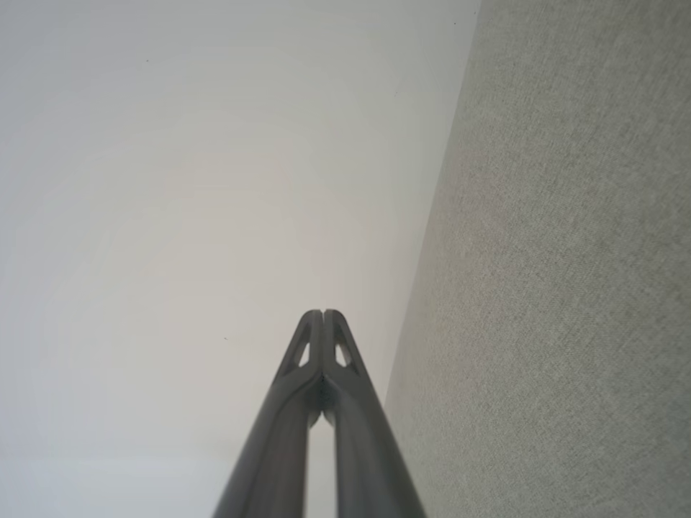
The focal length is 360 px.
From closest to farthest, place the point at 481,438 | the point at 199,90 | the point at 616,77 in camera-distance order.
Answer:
the point at 616,77 < the point at 481,438 < the point at 199,90

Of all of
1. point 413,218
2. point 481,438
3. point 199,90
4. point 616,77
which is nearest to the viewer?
point 616,77

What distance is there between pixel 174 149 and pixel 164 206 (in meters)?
0.096

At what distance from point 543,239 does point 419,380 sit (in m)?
0.252

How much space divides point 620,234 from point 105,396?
0.934 m

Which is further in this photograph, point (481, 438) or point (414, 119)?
point (414, 119)

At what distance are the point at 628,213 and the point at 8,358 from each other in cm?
97.2

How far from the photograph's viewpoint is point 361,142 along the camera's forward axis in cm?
55.5

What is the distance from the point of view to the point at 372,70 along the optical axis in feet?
1.643

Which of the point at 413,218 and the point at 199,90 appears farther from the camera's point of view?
the point at 413,218

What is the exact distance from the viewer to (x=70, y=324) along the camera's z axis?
2.082ft

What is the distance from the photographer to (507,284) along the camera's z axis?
230mm

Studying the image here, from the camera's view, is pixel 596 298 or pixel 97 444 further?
pixel 97 444

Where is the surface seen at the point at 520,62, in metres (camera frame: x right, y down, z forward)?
(0.108, -0.121, 0.222)

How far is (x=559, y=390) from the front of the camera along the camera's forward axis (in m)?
0.184

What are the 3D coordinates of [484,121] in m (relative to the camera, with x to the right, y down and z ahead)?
(0.103, -0.103, 0.269)

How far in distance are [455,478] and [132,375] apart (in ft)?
2.291

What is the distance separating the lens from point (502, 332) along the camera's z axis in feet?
0.774

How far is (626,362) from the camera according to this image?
0.148m

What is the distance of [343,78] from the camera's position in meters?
0.503

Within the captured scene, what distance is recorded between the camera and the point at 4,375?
67.0 cm

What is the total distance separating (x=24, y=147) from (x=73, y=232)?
14.3 cm

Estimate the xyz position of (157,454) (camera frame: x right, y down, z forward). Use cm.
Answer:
(-47.1, 49.2, 84.0)
